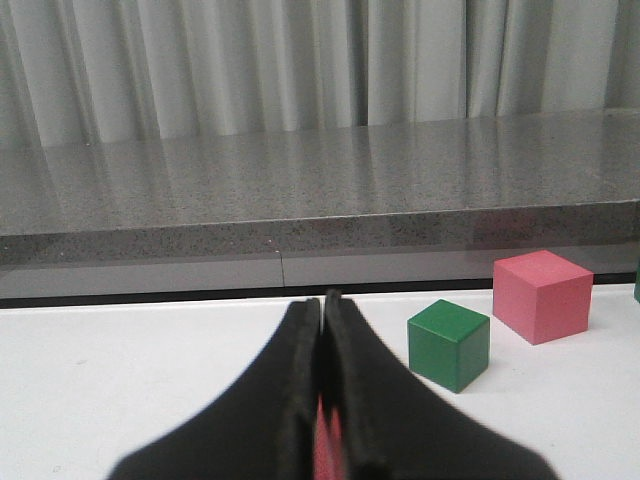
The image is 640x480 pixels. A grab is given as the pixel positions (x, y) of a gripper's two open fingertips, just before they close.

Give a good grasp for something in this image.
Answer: [[397, 347], [502, 353]]

